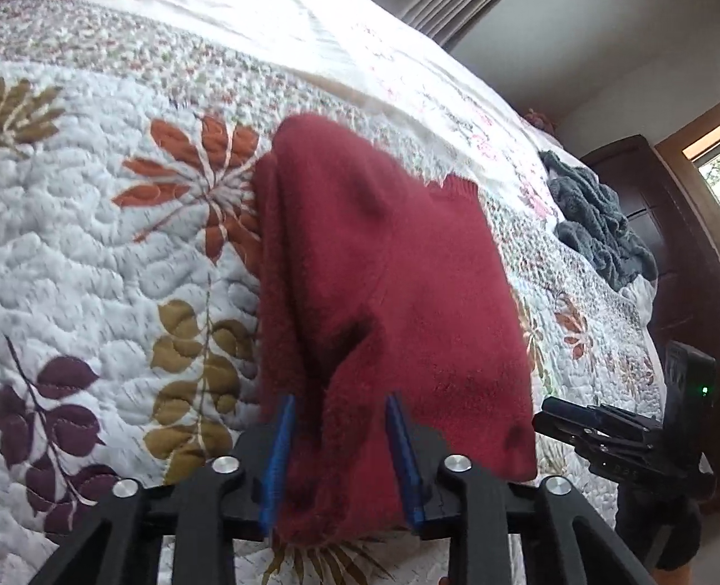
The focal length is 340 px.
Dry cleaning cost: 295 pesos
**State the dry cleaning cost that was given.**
295 pesos

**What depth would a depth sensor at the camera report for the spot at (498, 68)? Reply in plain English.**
It's about 1.462m away.

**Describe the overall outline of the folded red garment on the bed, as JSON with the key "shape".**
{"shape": "roughly rectangular"}

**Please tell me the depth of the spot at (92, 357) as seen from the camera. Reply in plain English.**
The spot at (92, 357) sits about 0.115m away.

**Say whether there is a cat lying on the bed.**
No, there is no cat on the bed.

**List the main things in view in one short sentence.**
A folded red garment, a patterned quilt on a bed, a crumpled gray cloth, and black grippers are in view.

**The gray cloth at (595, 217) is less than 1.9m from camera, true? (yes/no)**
Yes

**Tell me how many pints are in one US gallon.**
There are 8 pints in one US gallon.

